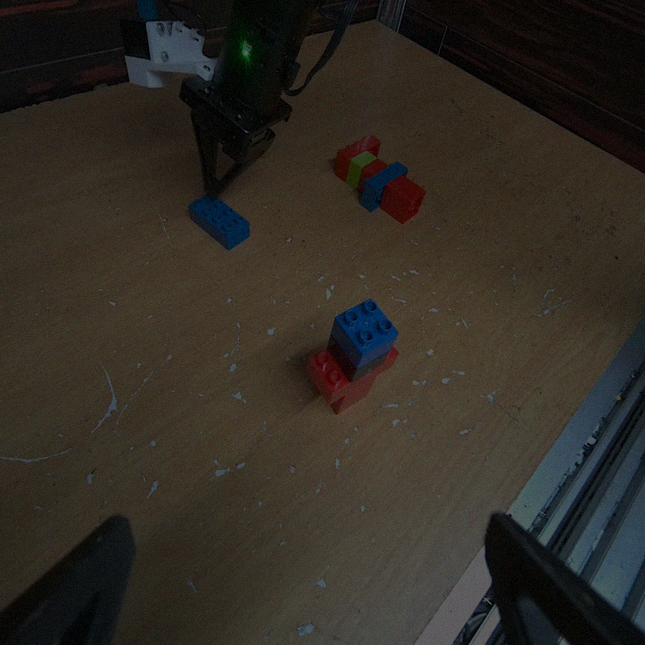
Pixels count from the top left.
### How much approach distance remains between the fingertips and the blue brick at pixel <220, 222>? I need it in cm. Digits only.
32.5

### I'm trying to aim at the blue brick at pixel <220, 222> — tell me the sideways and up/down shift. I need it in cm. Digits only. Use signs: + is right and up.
[-8.2, 0.7]

